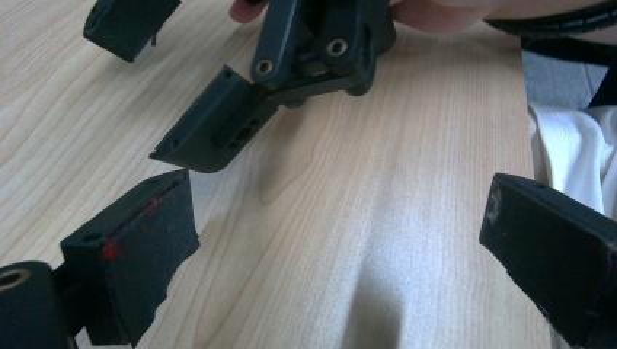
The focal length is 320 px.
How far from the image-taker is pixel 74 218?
124 millimetres

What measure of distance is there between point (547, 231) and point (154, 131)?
0.156 m

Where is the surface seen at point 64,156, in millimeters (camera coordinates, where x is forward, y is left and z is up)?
(138, 108, 8)

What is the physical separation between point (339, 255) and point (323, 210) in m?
0.021

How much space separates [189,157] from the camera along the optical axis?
10.2 centimetres

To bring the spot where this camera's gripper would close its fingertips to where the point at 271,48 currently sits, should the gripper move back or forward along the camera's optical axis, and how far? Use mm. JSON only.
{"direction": "back", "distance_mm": 23}

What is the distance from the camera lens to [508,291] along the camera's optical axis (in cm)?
13.2

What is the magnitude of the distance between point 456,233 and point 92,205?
15.7cm

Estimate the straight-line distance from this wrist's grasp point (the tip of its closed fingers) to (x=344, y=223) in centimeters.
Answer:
2.9

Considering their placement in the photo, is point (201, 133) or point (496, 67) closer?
point (201, 133)

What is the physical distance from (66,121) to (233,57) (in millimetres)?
92

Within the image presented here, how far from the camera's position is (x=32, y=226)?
0.397 feet

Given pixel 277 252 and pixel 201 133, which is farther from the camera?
pixel 277 252

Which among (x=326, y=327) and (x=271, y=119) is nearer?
(x=326, y=327)

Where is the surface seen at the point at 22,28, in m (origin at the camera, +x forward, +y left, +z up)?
(0.178, 0.162, 0.083)

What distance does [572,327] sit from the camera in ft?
0.223

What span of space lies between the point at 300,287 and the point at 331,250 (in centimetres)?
2.0

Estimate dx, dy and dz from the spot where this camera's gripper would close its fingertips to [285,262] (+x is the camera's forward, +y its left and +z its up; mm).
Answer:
(13, 19, -28)

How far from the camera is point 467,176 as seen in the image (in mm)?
162

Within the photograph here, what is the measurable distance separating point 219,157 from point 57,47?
0.142 meters

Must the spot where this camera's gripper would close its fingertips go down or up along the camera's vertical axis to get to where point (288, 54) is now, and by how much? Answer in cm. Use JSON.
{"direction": "up", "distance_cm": 4.2}

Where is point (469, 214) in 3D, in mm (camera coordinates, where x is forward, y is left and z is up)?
(150, -76, -19)

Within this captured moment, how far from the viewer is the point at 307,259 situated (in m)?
0.128

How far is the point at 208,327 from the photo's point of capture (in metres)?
0.110

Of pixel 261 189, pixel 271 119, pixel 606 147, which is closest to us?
pixel 261 189

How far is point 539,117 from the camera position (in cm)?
20.3

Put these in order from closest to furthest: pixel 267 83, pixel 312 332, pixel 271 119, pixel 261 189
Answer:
pixel 267 83 < pixel 312 332 < pixel 261 189 < pixel 271 119
